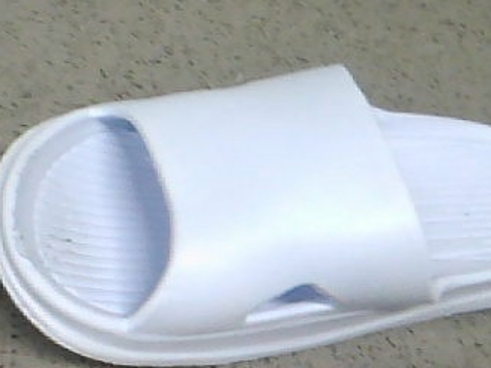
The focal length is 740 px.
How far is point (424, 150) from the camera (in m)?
0.284
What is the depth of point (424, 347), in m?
0.276
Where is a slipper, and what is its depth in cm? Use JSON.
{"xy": [268, 217], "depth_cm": 21.6}
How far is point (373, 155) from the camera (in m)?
0.231
